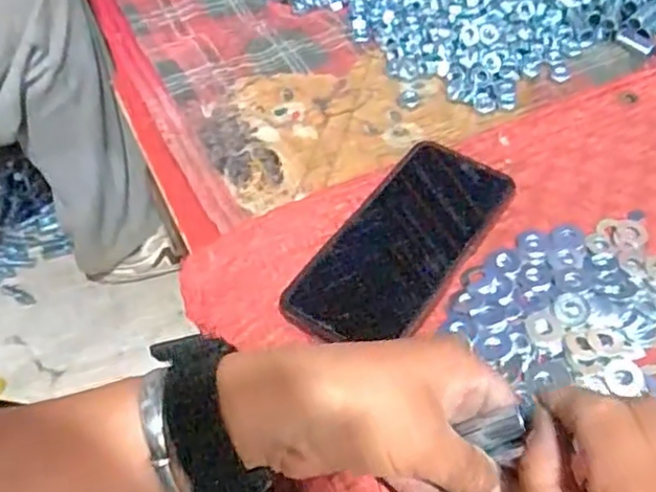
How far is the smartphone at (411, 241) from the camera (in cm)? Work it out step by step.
Edges: (476, 162), (323, 340)
True size parallel to the image plane ~ 15.1 cm
Apparent size = sqrt((476 - 323)**2 + (340 - 162)**2) = 235 px
Focal length ~ 650 px
Depth = focal length * true size / apparent size = 650 * 15.1 / 235 = 41.8 cm
